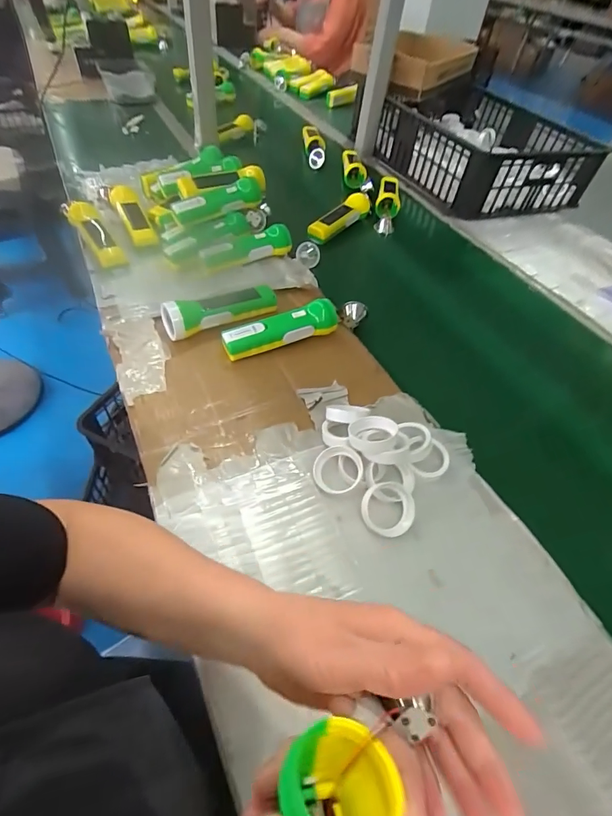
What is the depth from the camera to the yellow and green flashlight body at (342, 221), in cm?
81.8
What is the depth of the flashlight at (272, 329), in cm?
56.6
